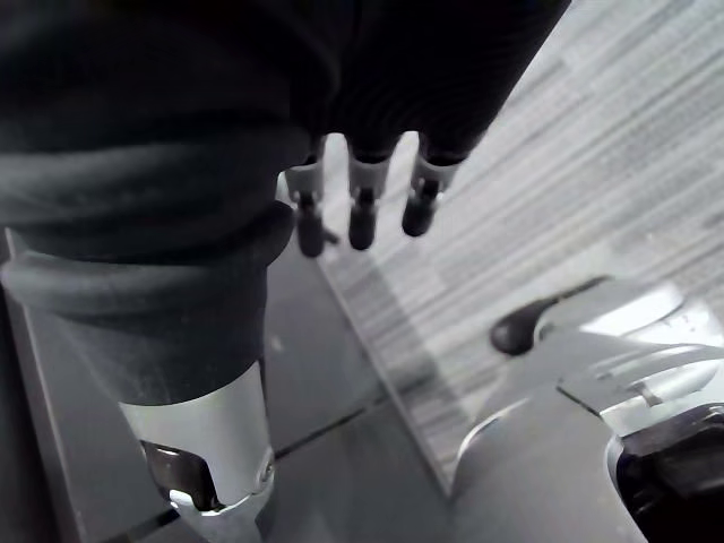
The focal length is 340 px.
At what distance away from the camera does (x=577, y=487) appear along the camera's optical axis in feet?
0.451

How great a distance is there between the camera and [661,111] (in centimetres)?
47.2

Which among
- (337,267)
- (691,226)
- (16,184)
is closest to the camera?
(16,184)

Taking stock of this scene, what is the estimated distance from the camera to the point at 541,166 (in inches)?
21.30

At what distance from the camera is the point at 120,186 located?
4.4 cm

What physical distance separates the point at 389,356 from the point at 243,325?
0.611 m

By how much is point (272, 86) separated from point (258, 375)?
0.061 meters

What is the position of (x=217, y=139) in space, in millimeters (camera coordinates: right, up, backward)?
(-19, 20, -47)

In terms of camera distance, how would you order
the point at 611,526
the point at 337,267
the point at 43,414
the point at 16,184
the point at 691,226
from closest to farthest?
the point at 16,184
the point at 611,526
the point at 43,414
the point at 691,226
the point at 337,267

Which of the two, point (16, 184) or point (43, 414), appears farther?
point (43, 414)

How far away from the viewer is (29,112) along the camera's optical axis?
3.7cm

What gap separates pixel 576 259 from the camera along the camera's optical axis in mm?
514

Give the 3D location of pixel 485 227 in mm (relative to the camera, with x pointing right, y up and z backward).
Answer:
(226, 94, -579)

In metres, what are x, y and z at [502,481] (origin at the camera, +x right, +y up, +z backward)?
(0.069, -0.092, -0.156)

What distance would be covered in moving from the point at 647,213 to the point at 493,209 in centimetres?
20.4

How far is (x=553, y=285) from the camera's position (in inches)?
20.77

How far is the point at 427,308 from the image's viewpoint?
62.1 cm

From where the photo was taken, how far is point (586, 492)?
134mm

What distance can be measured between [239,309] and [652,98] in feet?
2.179

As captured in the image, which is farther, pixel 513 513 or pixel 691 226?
pixel 691 226

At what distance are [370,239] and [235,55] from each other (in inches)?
4.84

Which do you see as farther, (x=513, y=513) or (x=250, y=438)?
(x=513, y=513)

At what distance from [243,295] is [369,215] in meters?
0.094
